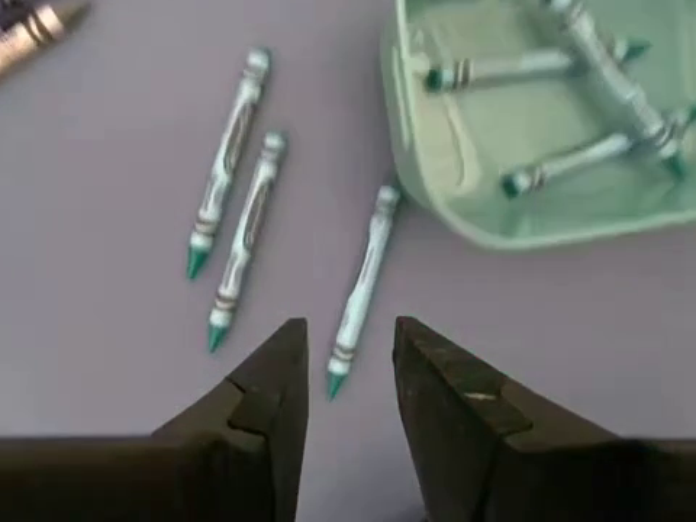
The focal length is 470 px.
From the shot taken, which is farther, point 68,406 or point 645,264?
point 645,264

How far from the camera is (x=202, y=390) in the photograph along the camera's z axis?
7.51 inches

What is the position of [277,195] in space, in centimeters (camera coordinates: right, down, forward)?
(-2.9, -2.6, 18.8)

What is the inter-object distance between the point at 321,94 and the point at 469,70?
2.31 inches

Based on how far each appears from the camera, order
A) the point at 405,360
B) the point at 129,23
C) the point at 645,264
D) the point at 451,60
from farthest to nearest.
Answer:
1. the point at 645,264
2. the point at 451,60
3. the point at 129,23
4. the point at 405,360

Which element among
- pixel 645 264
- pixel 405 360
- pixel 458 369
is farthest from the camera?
pixel 645 264

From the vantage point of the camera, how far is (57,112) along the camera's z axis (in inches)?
6.72

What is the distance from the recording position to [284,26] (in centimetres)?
18.1

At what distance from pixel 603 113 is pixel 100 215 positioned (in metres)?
0.209

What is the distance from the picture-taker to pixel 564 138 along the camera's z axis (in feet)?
0.662

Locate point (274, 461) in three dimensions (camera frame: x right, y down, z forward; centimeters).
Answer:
(-0.9, 2.5, 5.8)

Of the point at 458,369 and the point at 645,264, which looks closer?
the point at 458,369

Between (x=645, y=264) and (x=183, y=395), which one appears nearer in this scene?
(x=183, y=395)

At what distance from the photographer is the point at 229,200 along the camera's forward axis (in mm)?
186

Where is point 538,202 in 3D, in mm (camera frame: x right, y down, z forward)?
(77, -24, 198)

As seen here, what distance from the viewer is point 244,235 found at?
7.18 inches

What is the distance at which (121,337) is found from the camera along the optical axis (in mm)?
183

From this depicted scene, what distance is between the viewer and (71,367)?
7.14 inches

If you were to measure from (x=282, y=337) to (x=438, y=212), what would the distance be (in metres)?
0.069

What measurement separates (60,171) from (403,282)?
14.3 cm

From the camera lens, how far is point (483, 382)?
0.073 meters

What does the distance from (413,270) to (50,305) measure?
0.148 m

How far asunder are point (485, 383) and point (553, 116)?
0.534 ft
